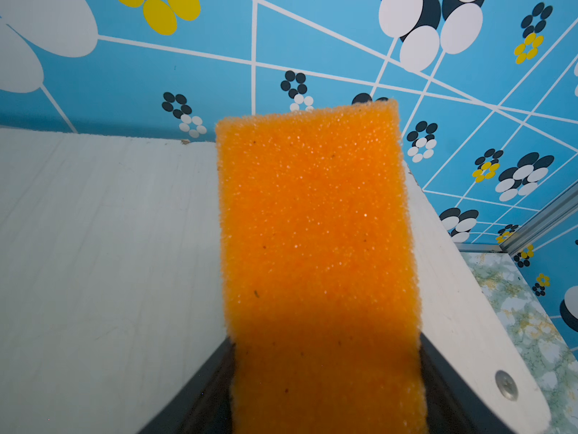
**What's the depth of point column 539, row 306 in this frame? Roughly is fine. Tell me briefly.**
Close to 53cm.

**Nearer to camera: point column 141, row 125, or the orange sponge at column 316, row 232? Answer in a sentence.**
Pretty sure it's the orange sponge at column 316, row 232.

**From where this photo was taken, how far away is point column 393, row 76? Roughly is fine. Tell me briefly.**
Roughly 33cm from the viewpoint.

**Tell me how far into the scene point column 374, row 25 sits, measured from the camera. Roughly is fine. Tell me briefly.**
Maybe 29cm.

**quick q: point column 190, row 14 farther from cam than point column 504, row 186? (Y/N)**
N

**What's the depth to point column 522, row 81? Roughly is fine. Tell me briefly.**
Roughly 33cm.

